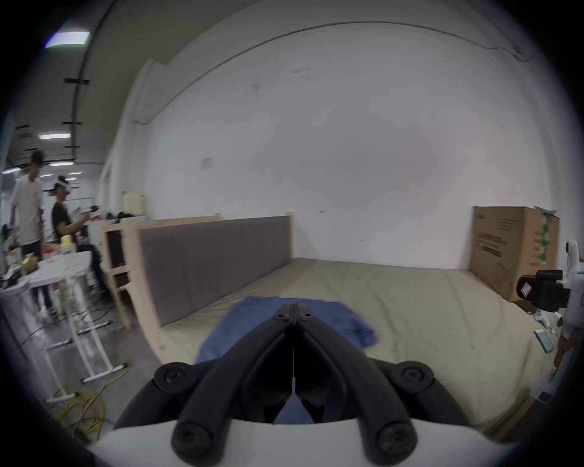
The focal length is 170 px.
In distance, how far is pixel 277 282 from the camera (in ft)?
3.016

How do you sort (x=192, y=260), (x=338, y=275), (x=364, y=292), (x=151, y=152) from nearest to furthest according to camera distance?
(x=192, y=260) → (x=364, y=292) → (x=338, y=275) → (x=151, y=152)

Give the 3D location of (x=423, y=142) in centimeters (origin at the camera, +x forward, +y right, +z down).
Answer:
(93.3, 98.6, -69.3)

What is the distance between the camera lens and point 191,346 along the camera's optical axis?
0.389 m

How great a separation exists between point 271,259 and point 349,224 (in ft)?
2.085

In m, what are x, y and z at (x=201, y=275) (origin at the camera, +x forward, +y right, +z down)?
(0.629, -0.366, 0.166)

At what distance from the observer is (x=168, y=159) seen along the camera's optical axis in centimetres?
214.8

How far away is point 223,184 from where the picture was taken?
1.704 metres

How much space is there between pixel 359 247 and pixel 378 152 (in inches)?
29.28

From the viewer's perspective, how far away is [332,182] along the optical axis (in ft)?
4.201

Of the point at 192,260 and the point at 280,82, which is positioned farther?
the point at 280,82

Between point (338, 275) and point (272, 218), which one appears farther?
point (272, 218)

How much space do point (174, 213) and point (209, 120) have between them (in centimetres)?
140.3

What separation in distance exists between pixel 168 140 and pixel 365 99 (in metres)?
2.918

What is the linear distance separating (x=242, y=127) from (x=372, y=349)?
1.971 m

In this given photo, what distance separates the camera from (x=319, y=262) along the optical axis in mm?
1289

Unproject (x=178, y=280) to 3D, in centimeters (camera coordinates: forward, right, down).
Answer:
(52.9, -41.4, 16.8)

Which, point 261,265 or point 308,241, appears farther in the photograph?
point 308,241

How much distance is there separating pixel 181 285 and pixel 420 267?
1.482 meters

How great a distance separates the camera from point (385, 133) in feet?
3.443

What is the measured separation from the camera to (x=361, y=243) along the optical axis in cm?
124.7

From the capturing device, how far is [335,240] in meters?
1.326

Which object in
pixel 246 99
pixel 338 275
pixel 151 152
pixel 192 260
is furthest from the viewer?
pixel 151 152
